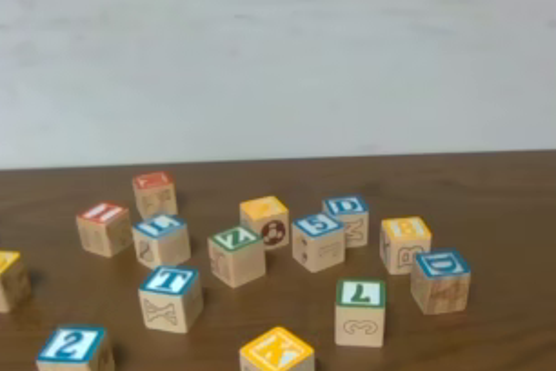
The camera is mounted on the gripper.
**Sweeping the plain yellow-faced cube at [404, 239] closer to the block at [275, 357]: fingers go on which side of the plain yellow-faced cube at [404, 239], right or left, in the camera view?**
Right.

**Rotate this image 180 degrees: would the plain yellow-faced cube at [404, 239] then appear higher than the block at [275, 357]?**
No.

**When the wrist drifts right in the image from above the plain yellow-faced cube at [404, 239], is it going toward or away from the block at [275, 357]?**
Away from.

